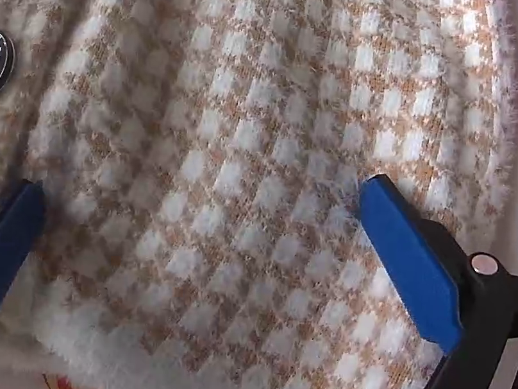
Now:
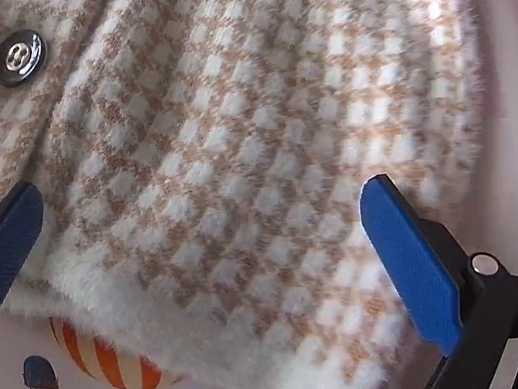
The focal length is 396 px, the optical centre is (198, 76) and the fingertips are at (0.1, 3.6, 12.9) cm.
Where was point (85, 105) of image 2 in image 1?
[68, 136]
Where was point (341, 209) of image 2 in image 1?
[363, 254]
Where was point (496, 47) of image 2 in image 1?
out of view
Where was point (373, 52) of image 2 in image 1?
[407, 73]
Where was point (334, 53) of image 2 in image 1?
[361, 69]
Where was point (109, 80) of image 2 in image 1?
[95, 105]
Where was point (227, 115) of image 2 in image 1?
[241, 150]
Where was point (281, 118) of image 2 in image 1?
[304, 152]
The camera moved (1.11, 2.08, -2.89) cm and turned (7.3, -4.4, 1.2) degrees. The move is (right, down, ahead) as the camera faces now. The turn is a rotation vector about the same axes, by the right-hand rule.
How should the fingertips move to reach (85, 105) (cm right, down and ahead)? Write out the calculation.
Same point in image 1: (68, 136)
Lens distortion: small
Corrected for the turn = (68, 136) rotated by (-7.3, 4.4, -1.2) degrees = (100, 189)
Shift in y = 189 - 105 = 84 px
Pixels from centre = 189 - 76 = 113 px
Depth = (focal length · move down - pixels from centre · move ahead) / shift = (396 · 2.08 - 113 · (-2.89)) / 84 = (823.68 - (-326.57)) / 84 = 1150.25 / 84 = 13.7 cm
Right of the camera = (x - centre x) · depth / focal length = (85 - 198) · 13.7 / 396 = -3.9 cm
Down from the camera = (y - centre y) · depth / focal length = (105 - 76) · 13.7 / 396 = 1.0 cm
From the fingertips = (right, down, depth) - fingertips = (-3.9, 1.0, 13.7) - (0.1, 3.6, 12.9) = (-4.0, -2.6, 0.8) cm
Between the fingers? no
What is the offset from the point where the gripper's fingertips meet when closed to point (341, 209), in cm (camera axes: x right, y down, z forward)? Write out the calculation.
Same point in image 1: (363, 254)
Lens distortion: too large to triangulate
Depth ≈ 11.2 cm
Right of the camera ≈ 4.4 cm
Down from the camera ≈ 4.1 cm
From the fingertips = (right, down, depth) - fingertips = (4.4, 4.1, 11.2) - (0.1, 3.6, 12.9) = (4.3, 0.5, -1.7) cm
Between the fingers? maybe
